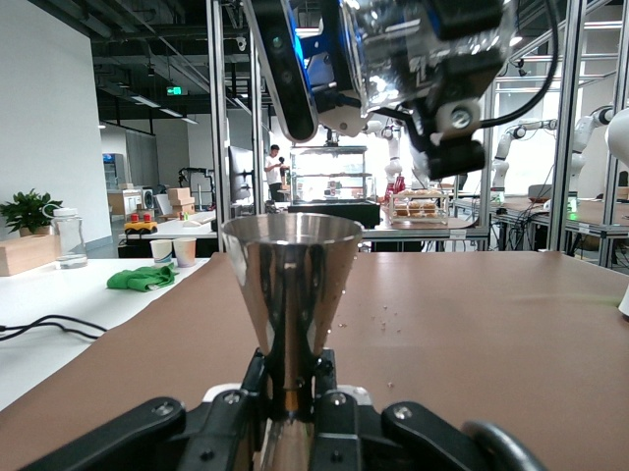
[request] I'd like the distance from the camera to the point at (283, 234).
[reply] 5.6 in.
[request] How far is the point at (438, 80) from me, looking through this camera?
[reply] 8.3 in.
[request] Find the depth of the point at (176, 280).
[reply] 42.5 in.
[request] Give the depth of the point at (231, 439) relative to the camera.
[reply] 3.7 in.
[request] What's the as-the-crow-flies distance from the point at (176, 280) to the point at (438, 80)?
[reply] 39.6 in.
